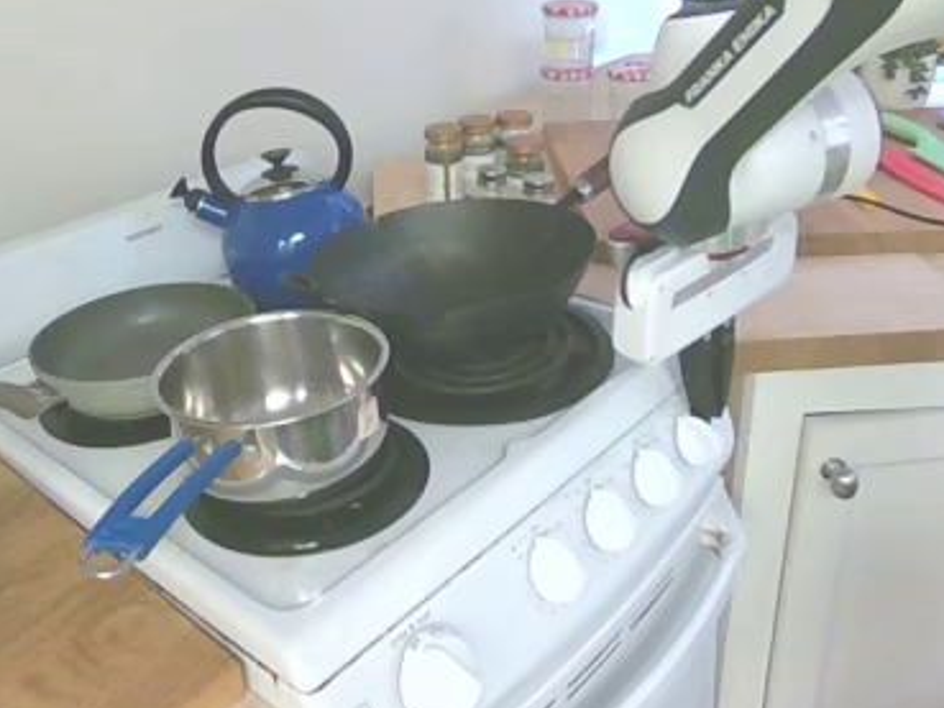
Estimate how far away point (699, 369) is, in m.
0.82
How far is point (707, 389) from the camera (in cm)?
82.5
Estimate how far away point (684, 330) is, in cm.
76.8
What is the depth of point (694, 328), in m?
0.78
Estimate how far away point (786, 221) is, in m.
0.81
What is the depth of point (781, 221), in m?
0.80
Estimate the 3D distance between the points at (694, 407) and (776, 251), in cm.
14.7
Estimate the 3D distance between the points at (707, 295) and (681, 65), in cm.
18.5
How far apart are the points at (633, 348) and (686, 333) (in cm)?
4.9
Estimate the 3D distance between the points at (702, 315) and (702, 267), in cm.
4.2
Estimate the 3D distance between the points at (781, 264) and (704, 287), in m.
0.10
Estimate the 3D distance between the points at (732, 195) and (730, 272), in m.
0.21
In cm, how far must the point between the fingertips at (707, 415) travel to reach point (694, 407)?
1.4
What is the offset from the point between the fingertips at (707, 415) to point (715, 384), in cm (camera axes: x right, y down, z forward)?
-0.2, -3.0, -2.5
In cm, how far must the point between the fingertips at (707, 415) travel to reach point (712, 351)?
7.2
